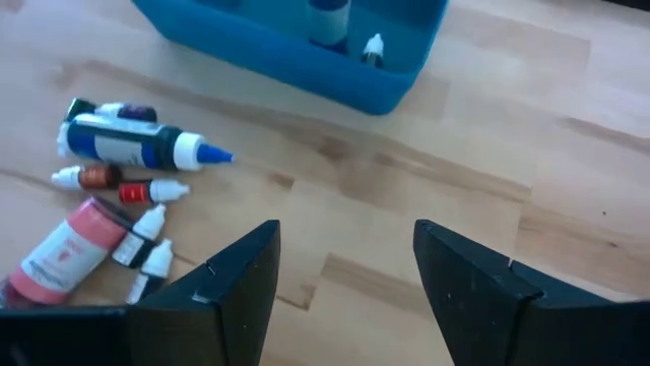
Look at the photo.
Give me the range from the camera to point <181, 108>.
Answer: 11.2 inches
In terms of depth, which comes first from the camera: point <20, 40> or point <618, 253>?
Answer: Point <618, 253>
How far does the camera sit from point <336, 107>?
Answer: 11.1 inches
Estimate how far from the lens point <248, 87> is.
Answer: 11.4 inches
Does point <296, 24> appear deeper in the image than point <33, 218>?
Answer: Yes
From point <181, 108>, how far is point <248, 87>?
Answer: 2.4 inches
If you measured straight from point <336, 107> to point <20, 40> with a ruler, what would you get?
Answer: 12.1 inches
